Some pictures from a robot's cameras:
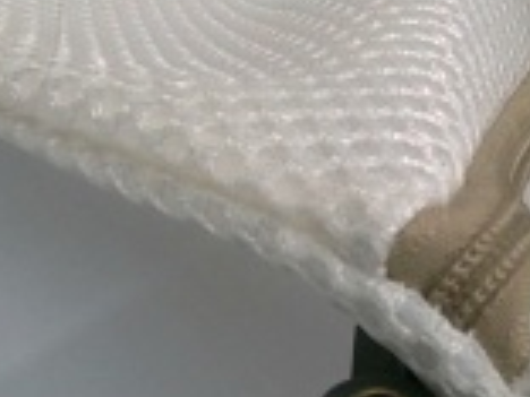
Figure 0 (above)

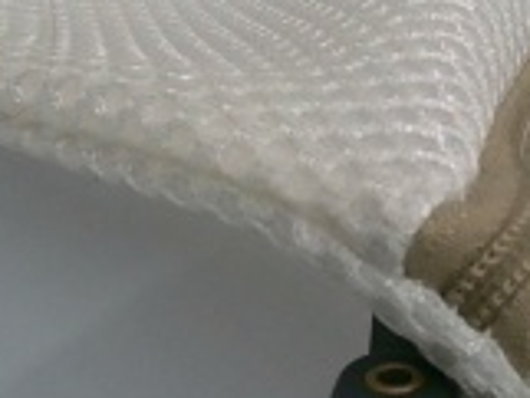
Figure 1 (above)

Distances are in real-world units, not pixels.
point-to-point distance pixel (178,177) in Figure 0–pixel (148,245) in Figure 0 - 5.2 cm
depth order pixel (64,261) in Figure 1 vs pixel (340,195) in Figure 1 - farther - pixel (64,261) in Figure 1
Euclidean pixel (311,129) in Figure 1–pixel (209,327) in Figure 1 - 5.4 cm
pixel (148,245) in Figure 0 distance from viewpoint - 13.5 cm
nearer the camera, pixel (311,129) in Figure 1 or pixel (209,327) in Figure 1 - pixel (311,129) in Figure 1
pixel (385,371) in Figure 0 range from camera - 7.7 cm
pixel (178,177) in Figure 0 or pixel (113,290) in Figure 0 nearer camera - pixel (178,177) in Figure 0
